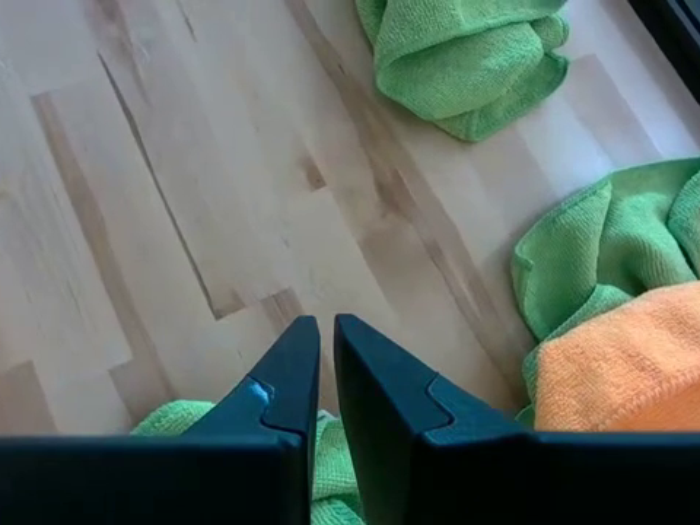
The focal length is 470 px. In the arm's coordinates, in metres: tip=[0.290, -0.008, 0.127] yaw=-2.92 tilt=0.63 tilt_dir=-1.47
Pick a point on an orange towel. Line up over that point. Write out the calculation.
Orange towel: at (651, 369)
Where the gripper would land: (288, 367)
Offset right in the image ≈ 0.152 m
Offset up in the image ≈ -0.003 m
Image right, in the arm's axes = (cos(yaw), sin(yaw)) = (cos(-2.92), sin(-2.92)) = (-0.976, -0.220)
Image up, in the arm's axes = (-sin(yaw), cos(yaw)) = (0.220, -0.976)
Move = offset right × image right + offset up × image up = 0.152 × (-0.976, -0.220) + (-0.003) × (0.220, -0.976) = (-0.149, -0.031) m
Goal = tip + move = (0.290, -0.008) + (-0.149, -0.031) = (0.141, -0.039) m
Distance to move = √((-0.149)² + (-0.031)²) = 0.152 m
Lined up already (within 0.02 m)? 0.152 ≥ 0.02, so no
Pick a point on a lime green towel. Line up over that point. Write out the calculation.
Lime green towel: at (624, 241)
Where the gripper would land: (288, 367)
Offset right in the image ≈ 0.190 m
Offset up in the image ≈ 0.069 m
Image right, in the arm's axes = (cos(yaw), sin(yaw)) = (cos(-2.92), sin(-2.92)) = (-0.976, -0.220)
Image up, in the arm's axes = (-sin(yaw), cos(yaw)) = (0.220, -0.976)
Move = offset right × image right + offset up × image up = 0.190 × (-0.976, -0.220) + 0.069 × (0.220, -0.976) = (-0.170, -0.109) m
Goal = tip + move = (0.290, -0.008) + (-0.170, -0.109) = (0.120, -0.117) m
Distance to move = √((-0.170)² + (-0.109)²) = 0.202 m
Lined up already (within 0.02 m)? 0.202 ≥ 0.02, so no
